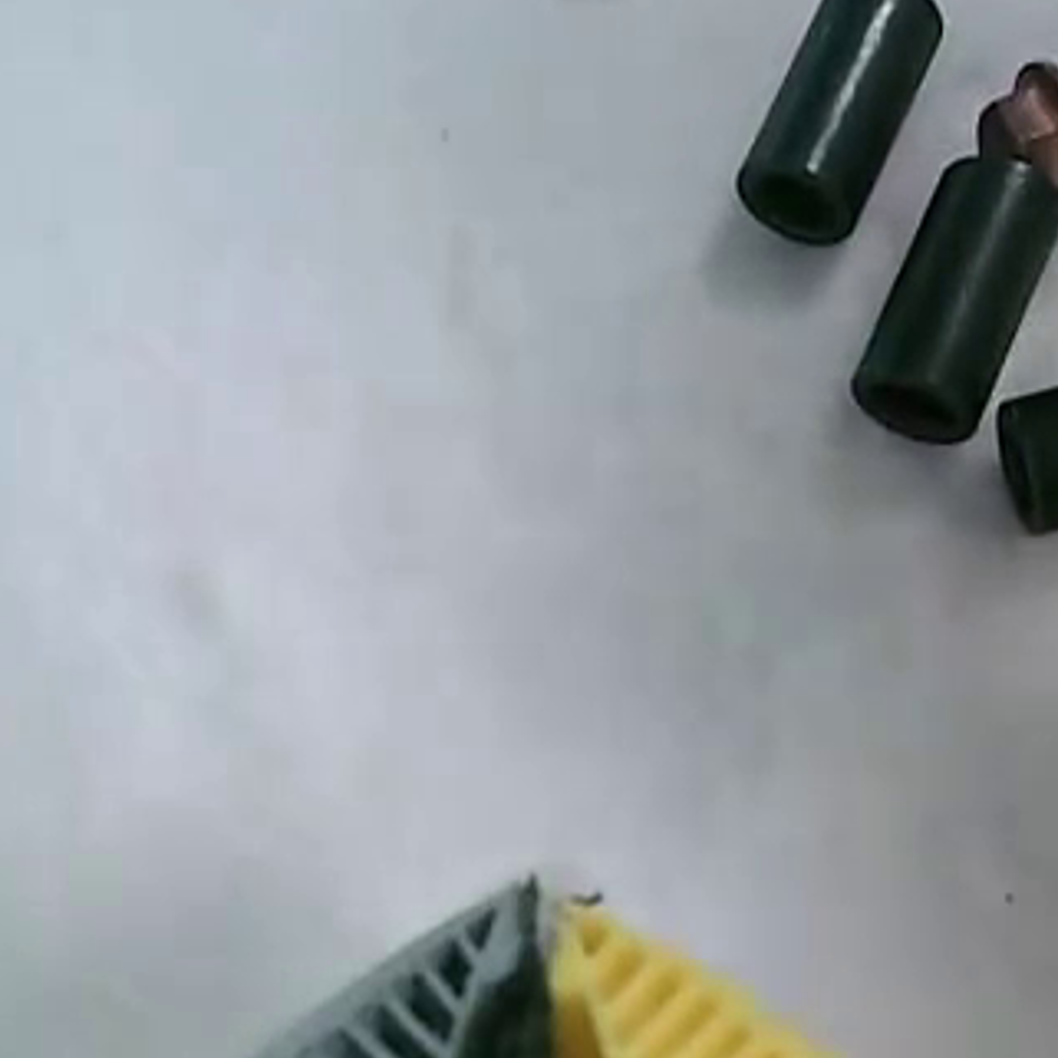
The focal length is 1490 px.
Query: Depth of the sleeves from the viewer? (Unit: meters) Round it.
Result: 0.18 metres
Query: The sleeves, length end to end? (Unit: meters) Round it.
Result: 0.04 metres
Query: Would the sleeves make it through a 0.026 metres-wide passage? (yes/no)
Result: yes
